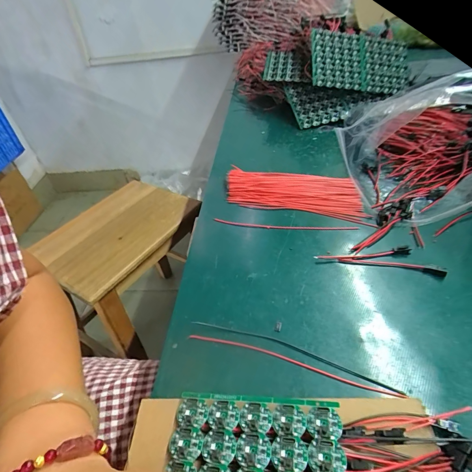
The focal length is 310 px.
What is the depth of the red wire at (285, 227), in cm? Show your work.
Edge pixels: (214, 220), (356, 230)
Actual size ≈ 17.3 cm
Apparent size = √((356 − 214)² + (230 − 220)²) = 142 px
Distance = focal length × actual size ÷ apparent size = 310 × 17.3 ÷ 142 = 37.8 cm
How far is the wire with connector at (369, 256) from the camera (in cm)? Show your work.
Edge pixels: (317, 259), (411, 249)
Actual size ≈ 10.1 cm
Apparent size = √((411 − 317)² + (259 − 249)²) = 95 px
Distance = focal length × actual size ÷ apparent size = 310 × 10.1 ÷ 95 = 33.0 cm
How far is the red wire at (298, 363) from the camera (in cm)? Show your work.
Edge pixels: (197, 335), (408, 397)
Actual size ≈ 17.8 cm
Apparent size = √((408 − 197)² + (397 − 335)²) = 220 px
Distance = focal length × actual size ÷ apparent size = 310 × 17.8 ÷ 220 = 25.1 cm
